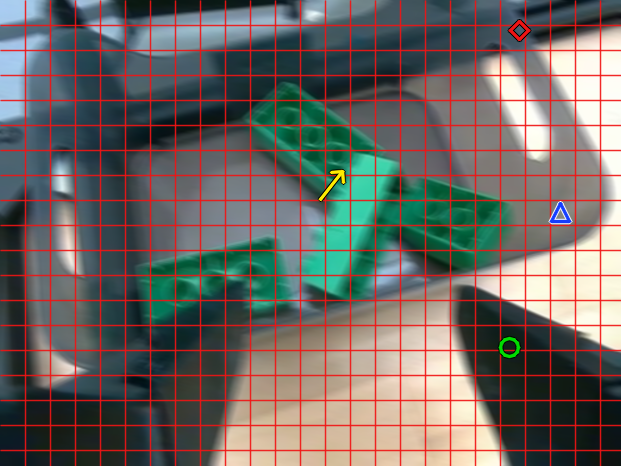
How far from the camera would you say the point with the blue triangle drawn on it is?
The point with the blue triangle drawn on it is at a depth of 0.163 m.
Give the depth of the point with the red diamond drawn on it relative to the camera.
By my estimate, the point with the red diamond drawn on it is 0.167 m from the camera.
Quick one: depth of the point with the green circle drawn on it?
The point with the green circle drawn on it is at a depth of 0.080 m.
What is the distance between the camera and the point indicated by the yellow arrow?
The point indicated by the yellow arrow sits 0.210 m from the camera.
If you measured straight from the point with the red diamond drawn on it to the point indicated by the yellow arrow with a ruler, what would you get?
The segment joining the point with the red diamond drawn on it and the point indicated by the yellow arrow has a length of 0.096 m.
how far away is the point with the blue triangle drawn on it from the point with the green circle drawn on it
The 3D distance between the point with the green circle drawn on it and the point with the blue triangle drawn on it comes to 0.107 m.
